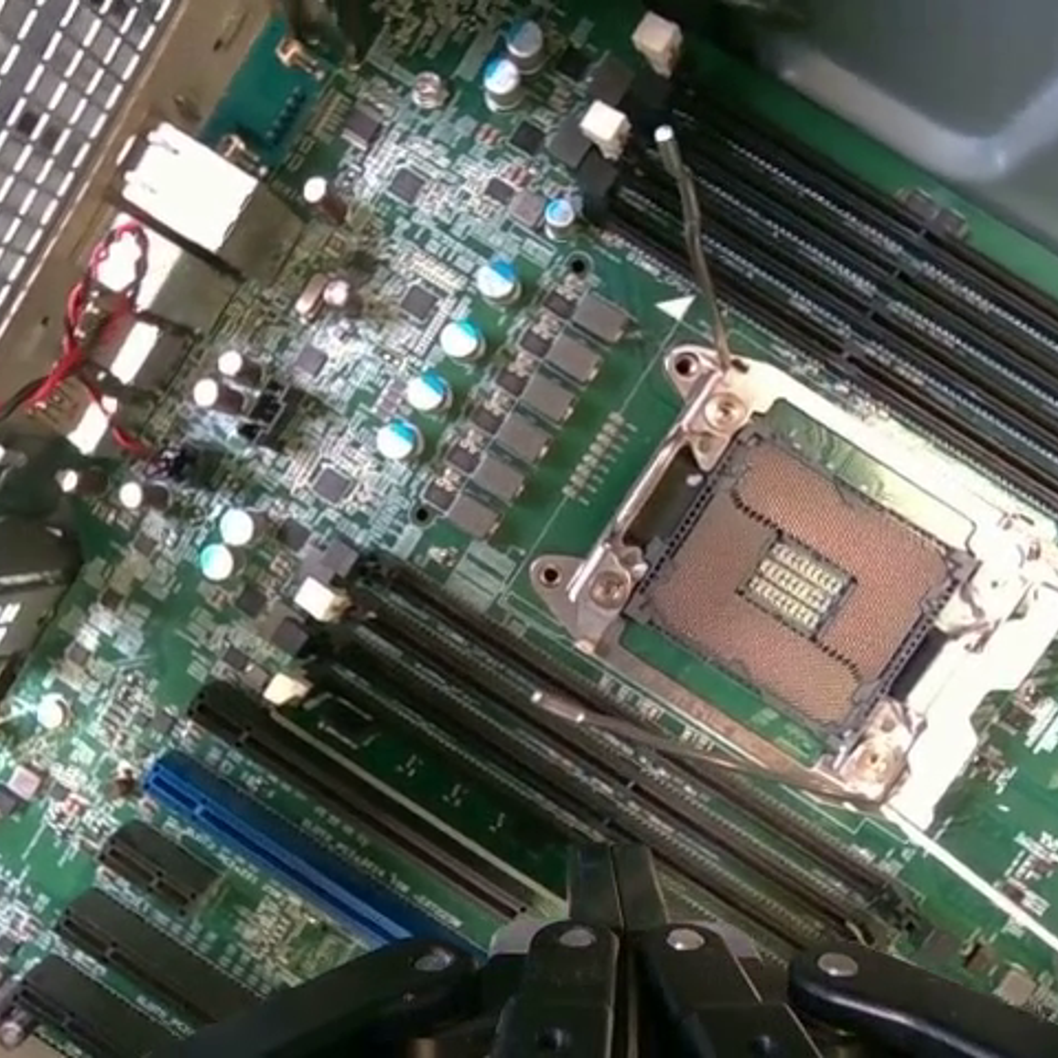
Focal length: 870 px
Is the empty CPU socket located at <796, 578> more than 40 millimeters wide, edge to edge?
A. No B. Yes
B
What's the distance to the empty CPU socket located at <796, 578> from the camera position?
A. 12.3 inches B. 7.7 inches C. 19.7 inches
B
